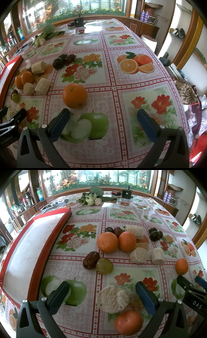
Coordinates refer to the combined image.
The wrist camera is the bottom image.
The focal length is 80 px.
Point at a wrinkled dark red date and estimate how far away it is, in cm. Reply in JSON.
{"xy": [91, 262], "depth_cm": 11.3}
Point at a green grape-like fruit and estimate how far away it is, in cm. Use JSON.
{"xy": [104, 266], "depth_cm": 10.9}
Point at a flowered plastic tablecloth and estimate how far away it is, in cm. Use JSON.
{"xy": [82, 316], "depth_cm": 8.6}
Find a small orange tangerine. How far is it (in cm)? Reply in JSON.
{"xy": [128, 322], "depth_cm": 6.2}
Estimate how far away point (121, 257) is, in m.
0.137
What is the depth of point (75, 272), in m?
0.122
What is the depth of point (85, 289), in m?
0.108
